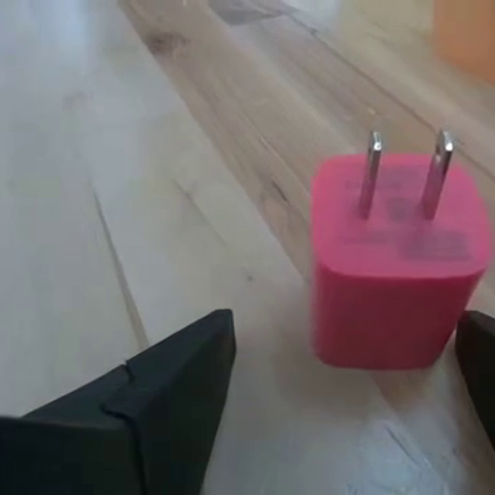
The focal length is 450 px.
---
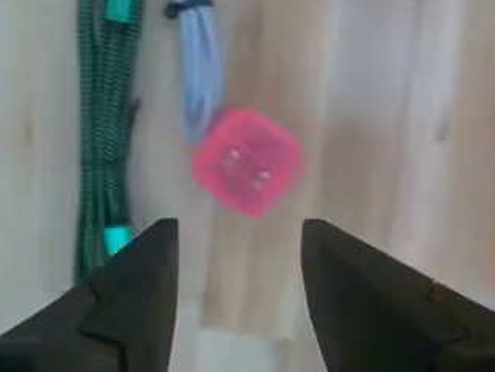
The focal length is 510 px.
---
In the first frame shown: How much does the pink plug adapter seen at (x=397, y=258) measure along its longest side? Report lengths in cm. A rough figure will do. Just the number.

5

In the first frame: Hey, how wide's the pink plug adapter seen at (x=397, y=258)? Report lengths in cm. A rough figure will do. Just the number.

3

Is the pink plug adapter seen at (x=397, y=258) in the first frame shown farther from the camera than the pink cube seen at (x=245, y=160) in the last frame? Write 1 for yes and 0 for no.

0

